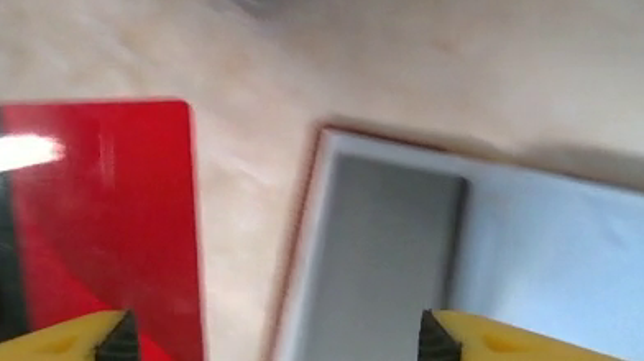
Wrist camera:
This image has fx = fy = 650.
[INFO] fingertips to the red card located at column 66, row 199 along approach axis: 4.0cm
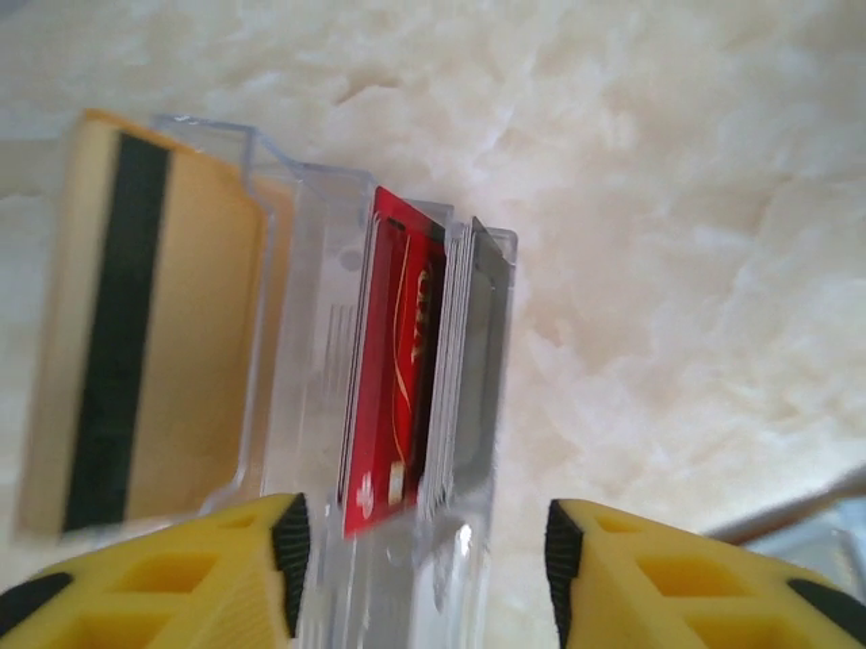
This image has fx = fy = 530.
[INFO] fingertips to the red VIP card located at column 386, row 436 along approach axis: 5.5cm
